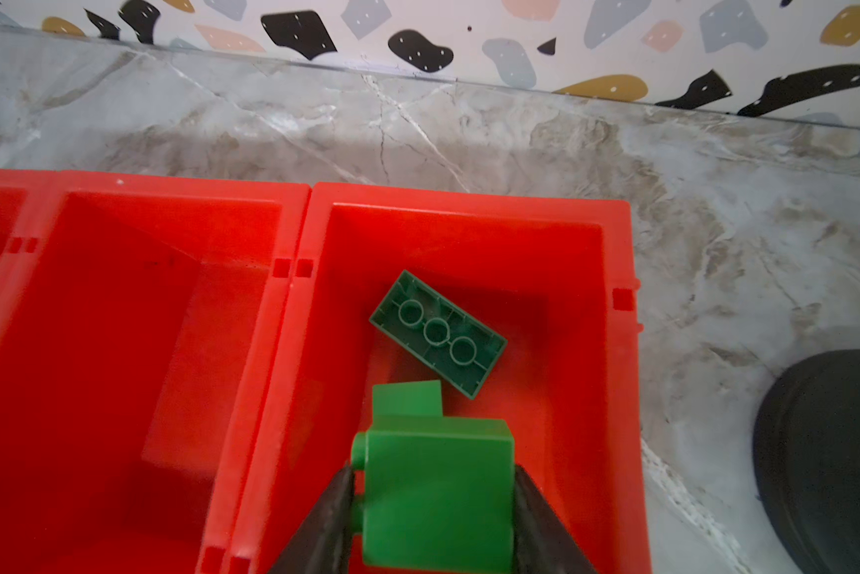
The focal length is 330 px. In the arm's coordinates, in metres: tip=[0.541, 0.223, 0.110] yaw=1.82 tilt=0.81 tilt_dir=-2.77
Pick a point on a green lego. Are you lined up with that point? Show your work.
Green lego: at (445, 338)
Going straight down, the gripper lands at: (426, 484)
Error right in the image ~ 0.003 m
Error up in the image ~ 0.051 m
Image right, in the arm's axes = (cos(yaw), sin(yaw)) = (cos(1.82), sin(1.82)) = (-0.247, 0.969)
Image up, in the arm's axes = (-sin(yaw), cos(yaw)) = (-0.969, -0.247)
Move = error right * image right + error up * image up = 0.003 * (-0.247, 0.969) + 0.051 * (-0.969, -0.247) = (-0.050, -0.010) m
Goal = tip + move = (0.541, 0.223) + (-0.050, -0.010) = (0.491, 0.213) m
Distance to move = sqrt((-0.050)**2 + (-0.010)**2) = 0.051 m
Lined up (within 0.02 m)? 0.051 >= 0.02, so no
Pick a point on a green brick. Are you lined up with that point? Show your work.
Green brick: at (435, 515)
Going straight down, the gripper lands at: (426, 484)
Error right in the image ~ 0.003 m
Error up in the image ~ -0.005 m
Image right, in the arm's axes = (cos(yaw), sin(yaw)) = (cos(1.82), sin(1.82)) = (-0.247, 0.969)
Image up, in the arm's axes = (-sin(yaw), cos(yaw)) = (-0.969, -0.247)
Move = error right * image right + error up * image up = 0.003 * (-0.247, 0.969) + (-0.005) * (-0.969, -0.247) = (0.004, 0.004) m
Goal = tip + move = (0.541, 0.223) + (0.004, 0.004) = (0.545, 0.227) m
Distance to move = sqrt(0.004**2 + 0.004**2) = 0.006 m
Lined up (within 0.02 m)? 0.006 < 0.02, so yes
